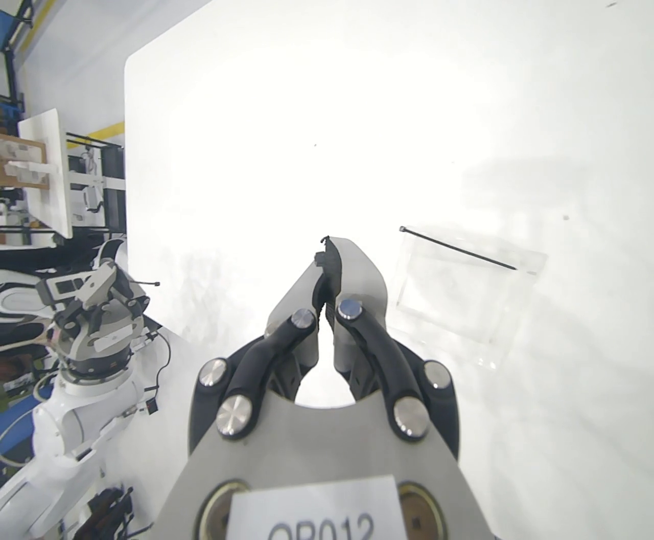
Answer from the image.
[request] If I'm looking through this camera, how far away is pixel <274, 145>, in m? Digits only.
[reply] 0.307
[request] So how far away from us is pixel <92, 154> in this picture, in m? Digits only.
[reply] 1.966
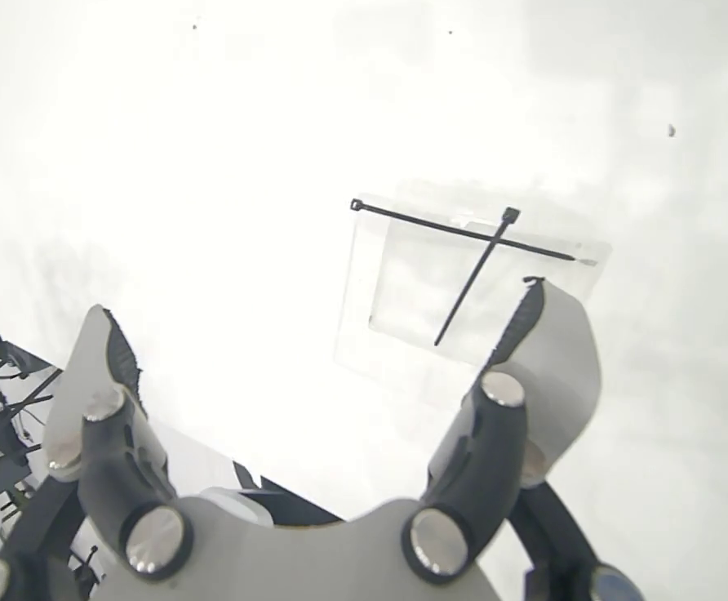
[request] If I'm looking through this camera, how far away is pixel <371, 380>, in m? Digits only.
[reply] 0.249
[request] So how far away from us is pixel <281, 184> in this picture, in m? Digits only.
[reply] 0.223
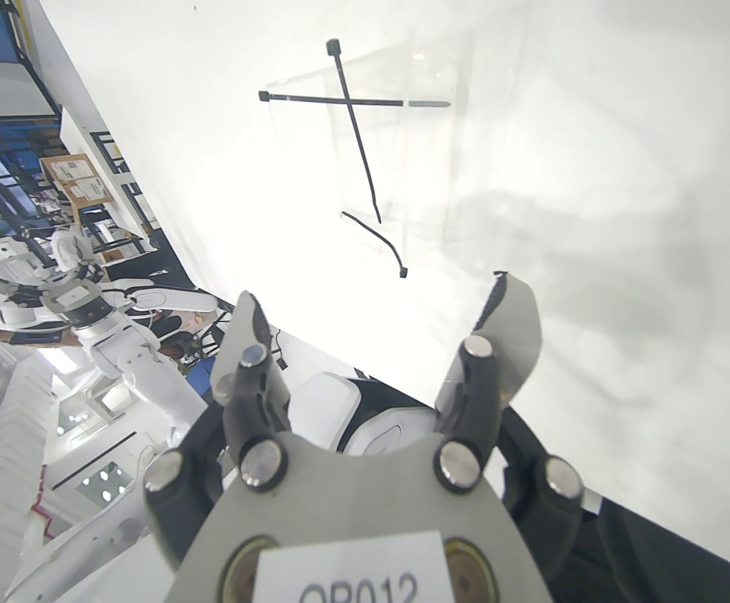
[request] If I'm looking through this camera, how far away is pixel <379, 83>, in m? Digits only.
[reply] 0.144
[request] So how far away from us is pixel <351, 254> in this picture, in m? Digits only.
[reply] 0.227
